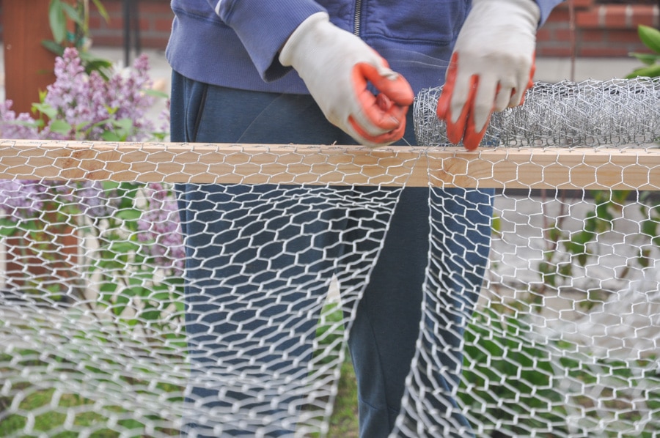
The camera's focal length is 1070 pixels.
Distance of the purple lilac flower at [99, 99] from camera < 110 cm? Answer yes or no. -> No
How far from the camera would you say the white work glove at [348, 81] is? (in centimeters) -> 106.3 cm
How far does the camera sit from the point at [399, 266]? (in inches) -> 50.1 in
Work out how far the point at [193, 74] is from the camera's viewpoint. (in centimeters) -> 120.7 cm
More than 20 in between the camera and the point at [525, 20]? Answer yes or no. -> Yes
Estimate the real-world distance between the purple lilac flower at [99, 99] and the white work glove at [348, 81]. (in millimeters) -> 850 mm
